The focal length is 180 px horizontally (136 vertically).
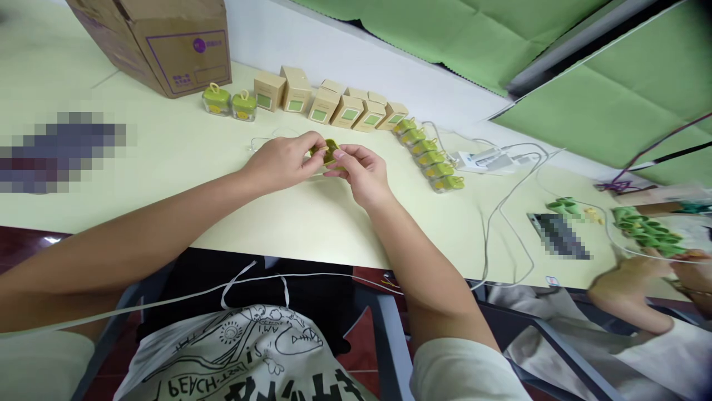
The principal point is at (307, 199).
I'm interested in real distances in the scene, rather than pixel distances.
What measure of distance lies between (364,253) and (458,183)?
312 millimetres

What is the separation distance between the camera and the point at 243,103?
33.6 centimetres

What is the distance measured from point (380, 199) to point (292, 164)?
140 mm

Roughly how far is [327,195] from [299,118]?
0.861 feet

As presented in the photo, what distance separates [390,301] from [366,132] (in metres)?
0.544

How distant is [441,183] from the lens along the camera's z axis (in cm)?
41.5

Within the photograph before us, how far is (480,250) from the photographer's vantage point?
1.284ft

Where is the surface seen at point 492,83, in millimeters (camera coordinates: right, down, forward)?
(492, -410, 468)

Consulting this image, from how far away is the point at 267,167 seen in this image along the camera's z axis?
0.222 metres

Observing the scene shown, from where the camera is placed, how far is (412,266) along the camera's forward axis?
0.853 ft

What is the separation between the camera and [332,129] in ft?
1.413

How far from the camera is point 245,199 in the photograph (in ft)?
0.763

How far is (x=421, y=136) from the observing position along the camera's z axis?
0.452 meters

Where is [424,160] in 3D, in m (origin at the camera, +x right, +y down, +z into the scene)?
(0.293, -0.134, 0.439)

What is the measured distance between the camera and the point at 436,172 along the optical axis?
420mm

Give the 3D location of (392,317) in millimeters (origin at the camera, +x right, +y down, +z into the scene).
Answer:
(180, 321, 372)
